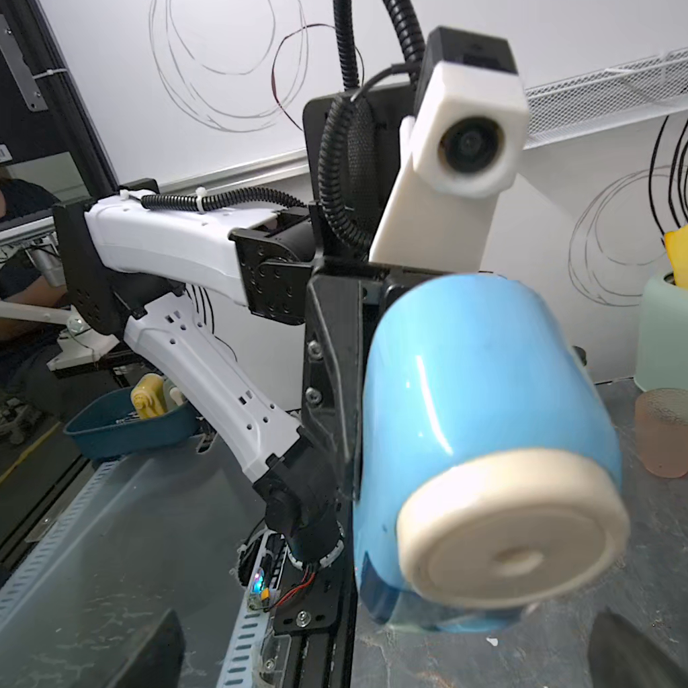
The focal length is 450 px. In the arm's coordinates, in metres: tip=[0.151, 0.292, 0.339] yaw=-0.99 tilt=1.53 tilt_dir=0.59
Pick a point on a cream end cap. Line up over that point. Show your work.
Cream end cap: at (509, 531)
Spot straight below the gripper: below the image
Offset right in the image ≈ 0.028 m
Offset up in the image ≈ 0.006 m
Image right, in the arm's axes = (cos(yaw), sin(yaw)) = (cos(-0.99), sin(-0.99)) = (0.549, -0.836)
Image up, in the arm's axes = (-sin(yaw), cos(yaw)) = (0.836, 0.549)
Move = offset right × image right + offset up × image up = 0.028 × (0.549, -0.836) + 0.006 × (0.836, 0.549) = (0.020, -0.020) m
New position = tip + move = (0.151, 0.292) + (0.020, -0.020) = (0.171, 0.272) m
Distance to move = √(0.020² + (-0.020)²) = 0.028 m
Lined up before the move (within 0.02 m)? 0.028 ≥ 0.02, so no
